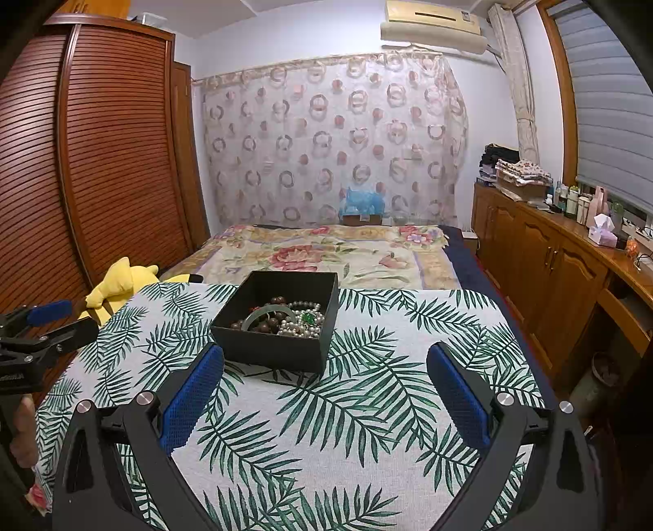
The surface at (275,311) is less than 7 in from camera, true?
[A] No [B] Yes
Answer: A
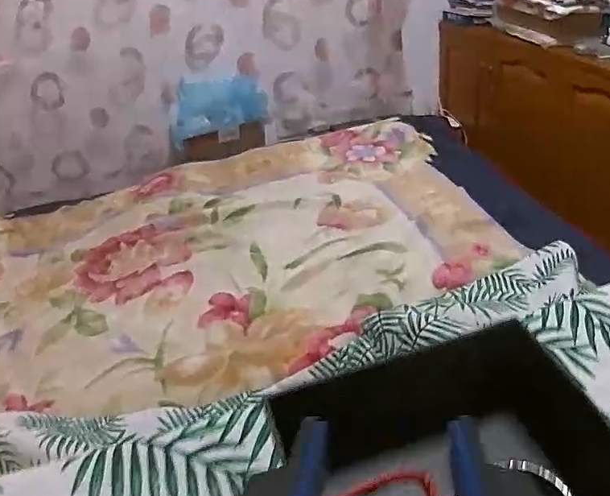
The surface at (291,2) is less than 28 in from camera, true?
[A] Yes [B] No
Answer: B
